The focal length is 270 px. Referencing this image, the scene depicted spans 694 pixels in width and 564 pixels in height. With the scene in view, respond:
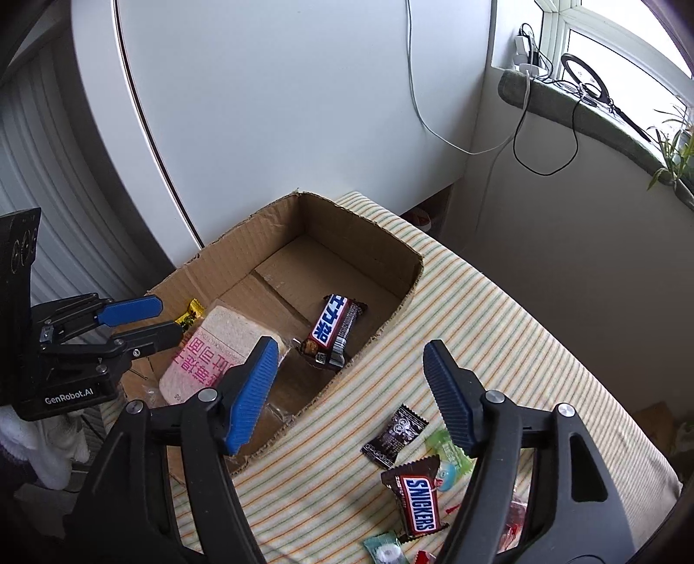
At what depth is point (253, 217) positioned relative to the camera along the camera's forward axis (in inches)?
10.10

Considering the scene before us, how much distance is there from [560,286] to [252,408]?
0.704 m

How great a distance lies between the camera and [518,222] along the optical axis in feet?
1.770

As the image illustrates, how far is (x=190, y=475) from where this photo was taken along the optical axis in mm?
40

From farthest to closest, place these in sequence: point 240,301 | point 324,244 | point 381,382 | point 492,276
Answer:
1. point 492,276
2. point 324,244
3. point 240,301
4. point 381,382

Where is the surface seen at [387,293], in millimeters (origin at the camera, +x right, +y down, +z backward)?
(39, 20, -264)

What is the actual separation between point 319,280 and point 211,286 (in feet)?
0.375

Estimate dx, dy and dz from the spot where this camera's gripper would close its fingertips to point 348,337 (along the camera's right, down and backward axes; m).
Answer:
(-0.001, 0.020, -0.106)

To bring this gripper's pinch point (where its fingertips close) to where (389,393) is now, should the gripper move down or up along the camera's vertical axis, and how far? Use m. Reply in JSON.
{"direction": "down", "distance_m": 0.064}

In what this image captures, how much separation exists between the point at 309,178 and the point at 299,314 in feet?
0.590

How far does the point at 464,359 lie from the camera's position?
22.0 cm

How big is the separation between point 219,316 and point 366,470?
0.580 ft

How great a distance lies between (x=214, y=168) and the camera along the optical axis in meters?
0.230

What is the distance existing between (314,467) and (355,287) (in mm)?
173

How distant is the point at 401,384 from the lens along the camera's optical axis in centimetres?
21.1

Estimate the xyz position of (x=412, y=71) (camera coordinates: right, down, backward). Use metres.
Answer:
(0.095, -0.302, -0.305)

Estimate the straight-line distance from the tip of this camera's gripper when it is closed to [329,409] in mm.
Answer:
104

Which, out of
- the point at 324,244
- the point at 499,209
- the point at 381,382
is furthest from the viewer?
the point at 499,209

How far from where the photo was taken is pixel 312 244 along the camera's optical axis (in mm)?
307

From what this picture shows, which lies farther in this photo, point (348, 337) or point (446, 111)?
point (446, 111)

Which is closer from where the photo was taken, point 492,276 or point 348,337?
point 348,337

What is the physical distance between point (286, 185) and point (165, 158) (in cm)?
15.5

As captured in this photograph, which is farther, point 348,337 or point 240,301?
point 240,301

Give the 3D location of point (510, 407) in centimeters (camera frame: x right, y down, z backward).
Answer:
(5.0, 4.1, -6.3)

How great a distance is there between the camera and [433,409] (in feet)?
0.639

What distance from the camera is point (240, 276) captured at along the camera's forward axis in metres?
0.276

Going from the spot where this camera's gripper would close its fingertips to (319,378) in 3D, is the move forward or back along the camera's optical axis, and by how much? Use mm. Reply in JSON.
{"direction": "forward", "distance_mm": 84}
